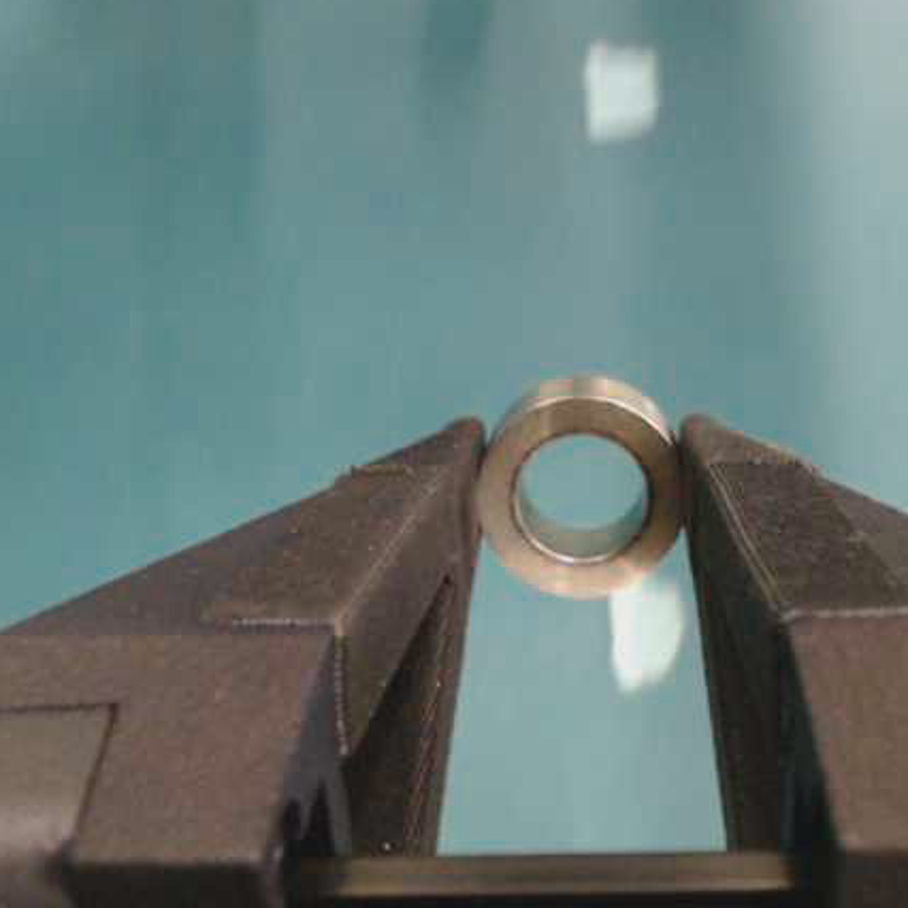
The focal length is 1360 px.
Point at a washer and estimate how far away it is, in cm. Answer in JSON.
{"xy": [580, 568], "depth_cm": 16.1}
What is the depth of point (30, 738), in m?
0.072
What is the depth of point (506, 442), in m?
0.158
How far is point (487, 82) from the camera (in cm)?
22.8
